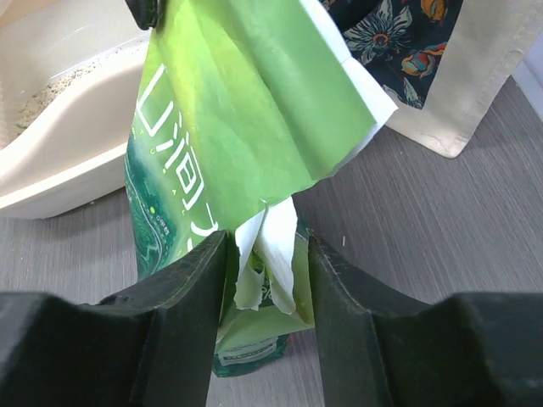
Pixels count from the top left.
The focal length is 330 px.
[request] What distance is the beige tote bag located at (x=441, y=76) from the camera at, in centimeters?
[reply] 30.7
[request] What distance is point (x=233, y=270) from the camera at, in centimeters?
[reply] 14.3
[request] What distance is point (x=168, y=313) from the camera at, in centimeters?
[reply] 6.8
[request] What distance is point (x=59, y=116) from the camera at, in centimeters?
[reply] 27.4
